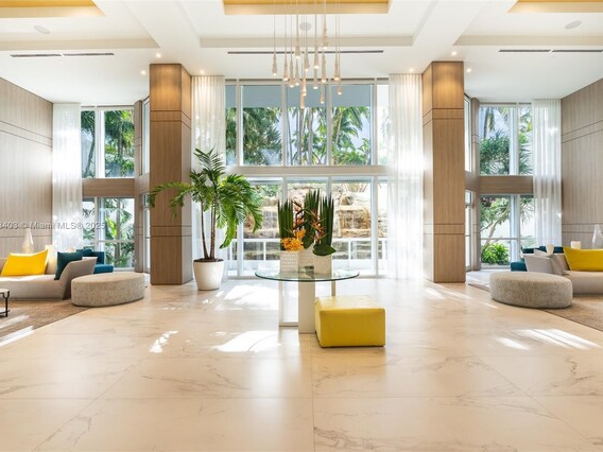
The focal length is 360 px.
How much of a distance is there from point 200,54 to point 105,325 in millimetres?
5641

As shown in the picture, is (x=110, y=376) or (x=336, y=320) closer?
(x=110, y=376)

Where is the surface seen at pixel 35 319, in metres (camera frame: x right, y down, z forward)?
(-3.60, 1.27, 5.01)

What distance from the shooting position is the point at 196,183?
24.4ft

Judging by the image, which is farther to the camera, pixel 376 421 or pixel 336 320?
pixel 336 320

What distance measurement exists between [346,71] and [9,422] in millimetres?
8360

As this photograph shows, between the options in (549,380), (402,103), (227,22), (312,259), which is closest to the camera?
(549,380)

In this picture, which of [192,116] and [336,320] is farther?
[192,116]

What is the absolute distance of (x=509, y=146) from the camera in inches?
419

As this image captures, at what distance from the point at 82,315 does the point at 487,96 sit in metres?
10.7

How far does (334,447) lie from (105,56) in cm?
844

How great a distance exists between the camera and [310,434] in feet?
7.08

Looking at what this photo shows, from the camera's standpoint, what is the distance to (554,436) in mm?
2083

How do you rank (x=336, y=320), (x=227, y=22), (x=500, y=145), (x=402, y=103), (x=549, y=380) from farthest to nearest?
(x=500, y=145)
(x=402, y=103)
(x=227, y=22)
(x=336, y=320)
(x=549, y=380)

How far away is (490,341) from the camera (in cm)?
386

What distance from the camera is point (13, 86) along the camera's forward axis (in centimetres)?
898

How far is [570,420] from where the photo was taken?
88.7 inches

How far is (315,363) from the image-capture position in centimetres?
329

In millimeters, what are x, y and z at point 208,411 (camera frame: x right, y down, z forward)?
(-617, 1234, 2439)

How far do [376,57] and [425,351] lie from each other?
6422 millimetres

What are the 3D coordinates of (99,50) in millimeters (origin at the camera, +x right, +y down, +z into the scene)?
(-4017, -3493, 7329)

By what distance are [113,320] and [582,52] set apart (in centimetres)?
997

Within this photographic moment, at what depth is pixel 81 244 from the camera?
1034 centimetres
